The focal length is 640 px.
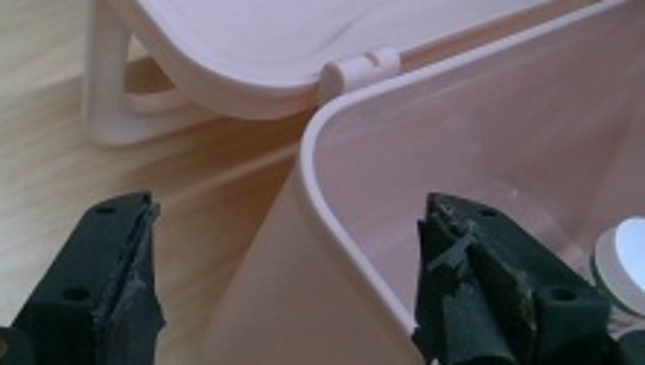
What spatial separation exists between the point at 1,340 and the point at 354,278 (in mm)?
79

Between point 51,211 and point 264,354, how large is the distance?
116 mm

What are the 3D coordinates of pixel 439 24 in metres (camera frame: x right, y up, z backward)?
(0.037, 0.051, -0.214)

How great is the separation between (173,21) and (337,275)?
0.08 m

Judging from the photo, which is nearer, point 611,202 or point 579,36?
point 579,36

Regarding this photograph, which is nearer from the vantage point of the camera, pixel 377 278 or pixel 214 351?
pixel 377 278

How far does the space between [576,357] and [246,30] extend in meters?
0.16

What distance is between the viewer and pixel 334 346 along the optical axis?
0.15 meters

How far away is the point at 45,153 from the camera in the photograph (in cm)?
25.8

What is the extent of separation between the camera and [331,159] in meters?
0.17

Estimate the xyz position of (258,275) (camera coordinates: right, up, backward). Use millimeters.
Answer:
(-18, -26, -175)

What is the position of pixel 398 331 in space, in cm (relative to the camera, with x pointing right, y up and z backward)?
(1.5, -3.0, -12.7)

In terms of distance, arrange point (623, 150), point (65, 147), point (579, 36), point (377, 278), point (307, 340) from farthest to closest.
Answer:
point (623, 150)
point (65, 147)
point (579, 36)
point (307, 340)
point (377, 278)

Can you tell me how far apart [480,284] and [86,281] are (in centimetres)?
5.4

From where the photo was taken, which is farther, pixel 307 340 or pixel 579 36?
pixel 579 36

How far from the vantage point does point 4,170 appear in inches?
9.69

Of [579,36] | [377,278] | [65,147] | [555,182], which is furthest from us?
[555,182]

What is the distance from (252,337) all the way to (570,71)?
0.528 feet

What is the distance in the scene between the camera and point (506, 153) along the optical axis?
306 mm

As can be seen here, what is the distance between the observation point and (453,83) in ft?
0.62

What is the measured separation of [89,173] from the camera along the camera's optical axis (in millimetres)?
260

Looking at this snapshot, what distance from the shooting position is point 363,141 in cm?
18.2

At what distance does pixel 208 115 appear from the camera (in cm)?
28.1
